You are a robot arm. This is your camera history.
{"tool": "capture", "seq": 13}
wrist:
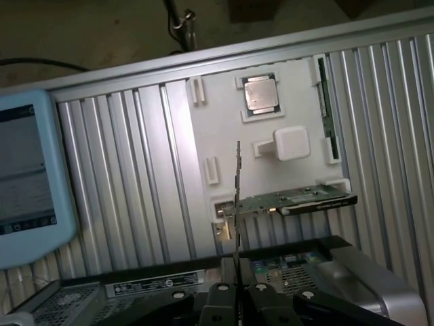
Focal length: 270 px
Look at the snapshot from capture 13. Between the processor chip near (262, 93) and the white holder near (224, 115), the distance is six centimetres.
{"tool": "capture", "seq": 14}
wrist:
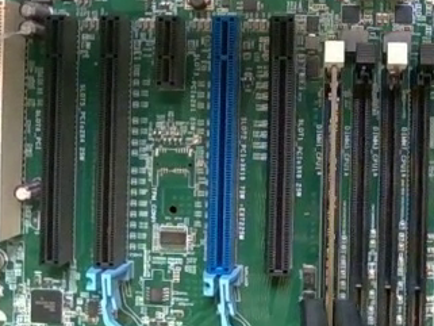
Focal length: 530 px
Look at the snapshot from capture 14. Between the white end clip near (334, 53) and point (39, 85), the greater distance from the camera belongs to point (39, 85).
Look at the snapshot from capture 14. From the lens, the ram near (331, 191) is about nineteen centimetres away.
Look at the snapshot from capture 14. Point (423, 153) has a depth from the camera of eighteen centimetres.
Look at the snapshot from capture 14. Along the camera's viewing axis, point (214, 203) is nineteen centimetres out.
